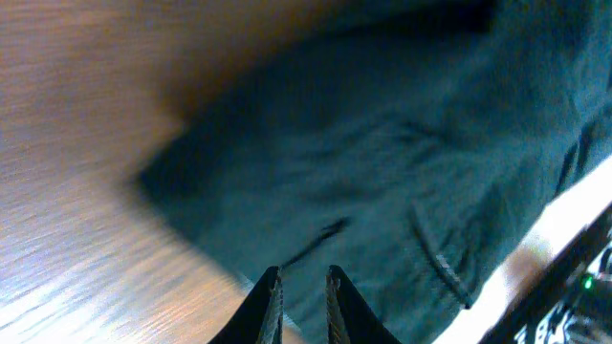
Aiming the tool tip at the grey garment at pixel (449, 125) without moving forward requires 3.6 in to the right and 0.5 in up.
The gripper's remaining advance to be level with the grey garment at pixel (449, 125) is 4.7 in.
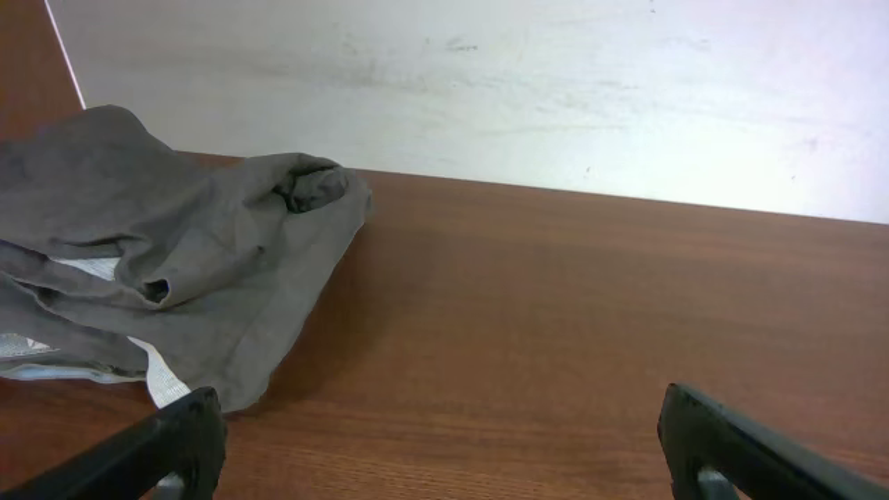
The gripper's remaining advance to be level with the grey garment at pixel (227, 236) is 7.8 in.
